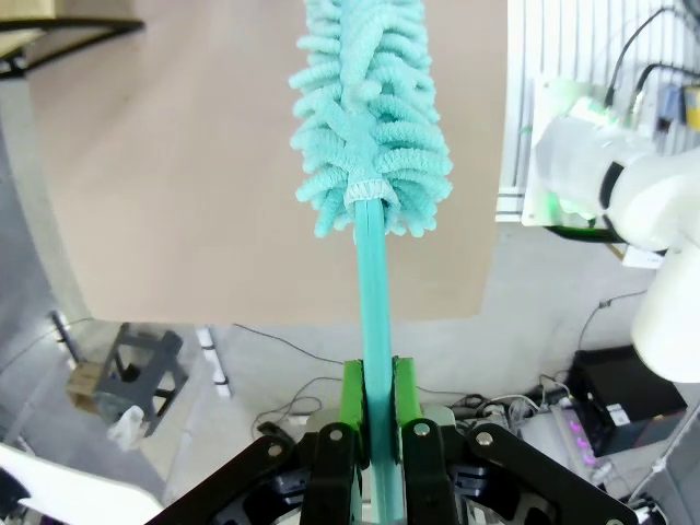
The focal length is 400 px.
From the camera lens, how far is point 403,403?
121mm

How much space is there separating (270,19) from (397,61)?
299mm

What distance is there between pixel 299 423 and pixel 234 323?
1577mm

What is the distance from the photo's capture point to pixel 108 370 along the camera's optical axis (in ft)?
5.006

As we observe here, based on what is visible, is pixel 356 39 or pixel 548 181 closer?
pixel 356 39

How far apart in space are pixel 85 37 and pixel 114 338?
5.875 ft

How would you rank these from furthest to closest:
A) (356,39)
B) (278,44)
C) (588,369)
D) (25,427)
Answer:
1. (25,427)
2. (588,369)
3. (278,44)
4. (356,39)

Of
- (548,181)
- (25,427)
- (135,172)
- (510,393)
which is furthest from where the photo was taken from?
(25,427)

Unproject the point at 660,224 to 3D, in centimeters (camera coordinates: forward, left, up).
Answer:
(33.2, -32.5, 4.7)

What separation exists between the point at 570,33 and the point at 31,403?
2.688 metres

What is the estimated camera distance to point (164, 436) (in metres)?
2.123

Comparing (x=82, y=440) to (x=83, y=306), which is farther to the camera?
(x=82, y=440)

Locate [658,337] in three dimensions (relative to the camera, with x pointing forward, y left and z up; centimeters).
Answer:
(29.1, -28.6, -6.4)

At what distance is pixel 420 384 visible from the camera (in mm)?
1806

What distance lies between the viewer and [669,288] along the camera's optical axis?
28.4 centimetres

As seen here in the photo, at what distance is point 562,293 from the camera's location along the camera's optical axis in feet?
5.114

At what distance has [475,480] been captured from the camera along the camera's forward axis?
97 millimetres

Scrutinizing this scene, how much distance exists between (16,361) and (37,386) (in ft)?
0.772

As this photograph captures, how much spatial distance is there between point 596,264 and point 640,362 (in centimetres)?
64.8

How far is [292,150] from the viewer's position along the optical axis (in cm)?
42.1

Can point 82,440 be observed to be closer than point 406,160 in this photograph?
No

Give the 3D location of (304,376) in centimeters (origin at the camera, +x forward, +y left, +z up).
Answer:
(180.9, 23.0, -50.3)

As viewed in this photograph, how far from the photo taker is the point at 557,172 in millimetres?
509
